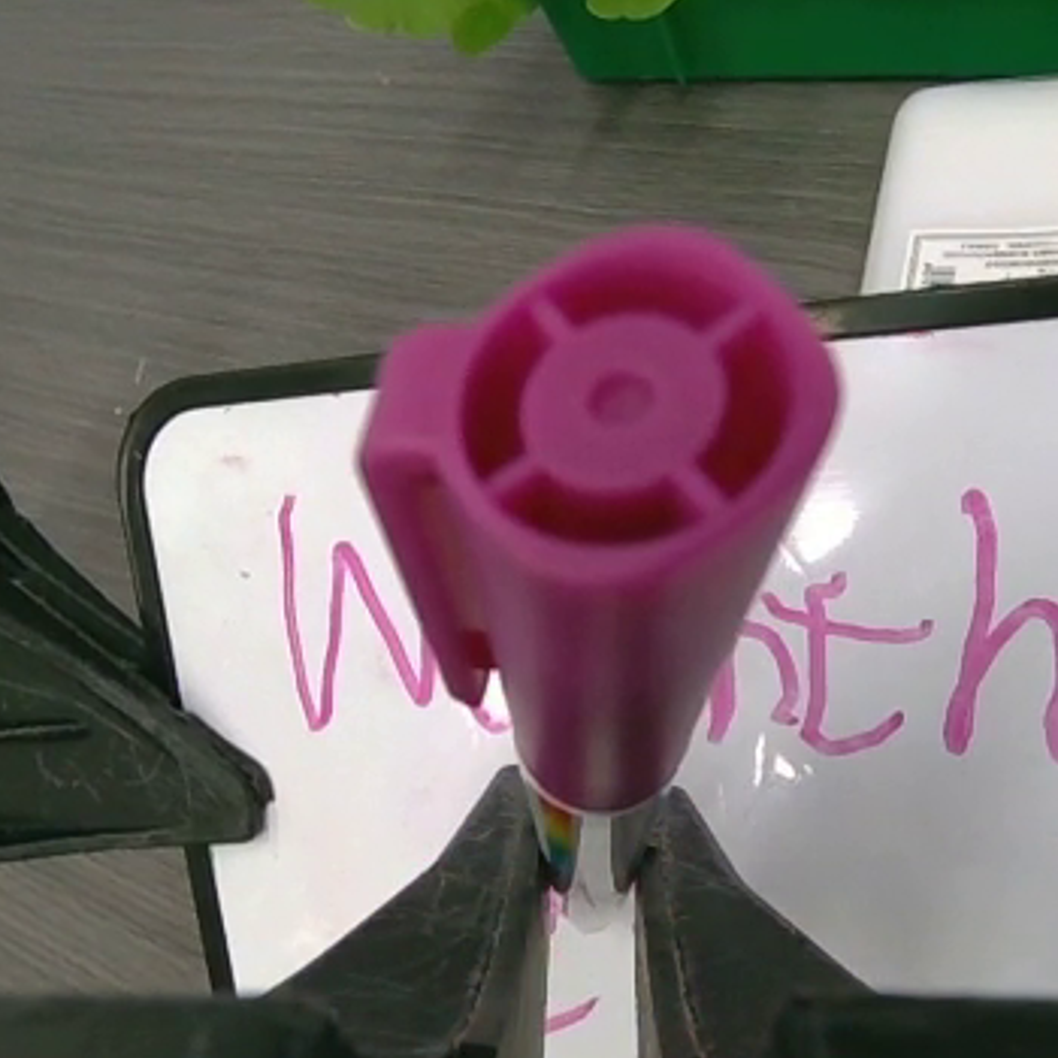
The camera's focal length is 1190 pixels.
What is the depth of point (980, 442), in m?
0.16
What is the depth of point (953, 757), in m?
0.17
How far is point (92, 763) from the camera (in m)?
0.22
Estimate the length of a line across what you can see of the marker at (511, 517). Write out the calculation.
Physical size ≈ 2.0 cm
Edges: (360, 449), (741, 620)
Size in the image = sqrt((741 - 360)^2 + (620 - 449)^2) = 418 px
